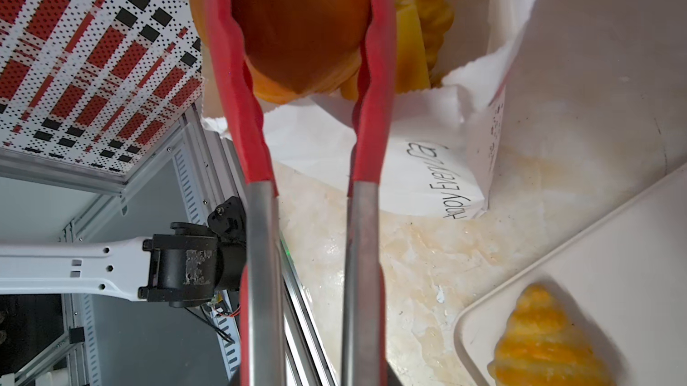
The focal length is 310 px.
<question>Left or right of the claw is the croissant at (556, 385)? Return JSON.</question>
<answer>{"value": "right"}</answer>
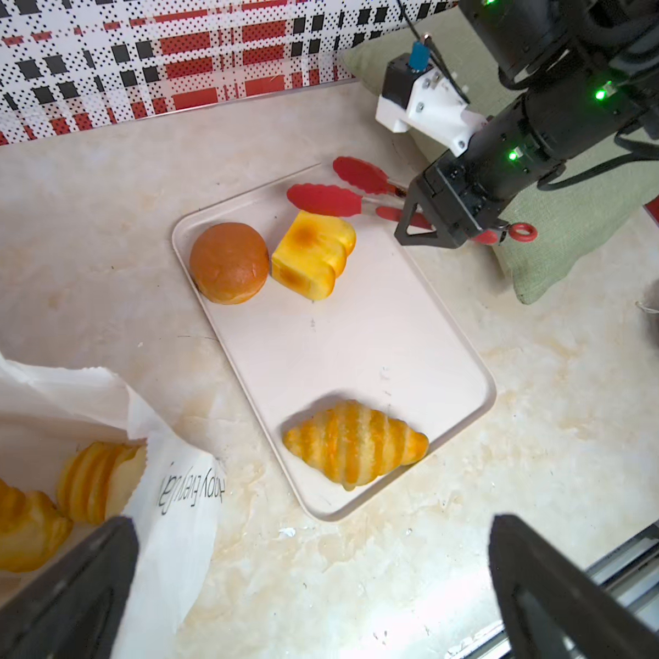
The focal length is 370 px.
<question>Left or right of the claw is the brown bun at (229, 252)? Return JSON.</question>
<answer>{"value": "left"}</answer>
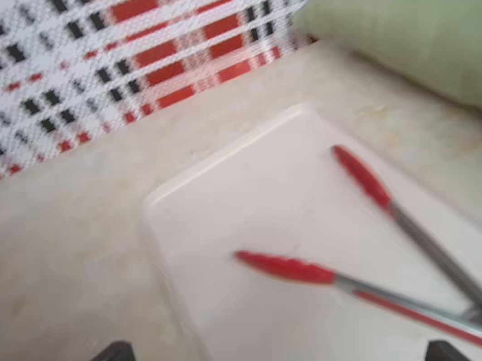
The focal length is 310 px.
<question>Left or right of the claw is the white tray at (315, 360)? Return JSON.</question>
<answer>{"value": "right"}</answer>
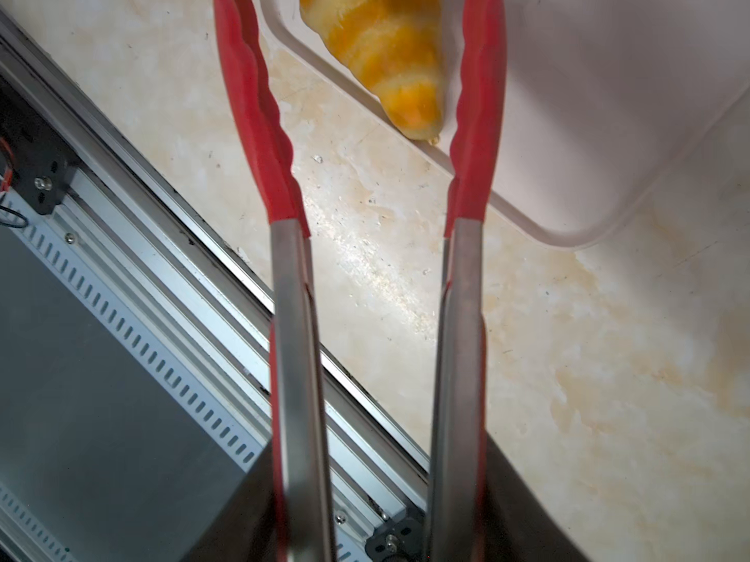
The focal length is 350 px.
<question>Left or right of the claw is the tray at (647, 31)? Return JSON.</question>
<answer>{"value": "right"}</answer>
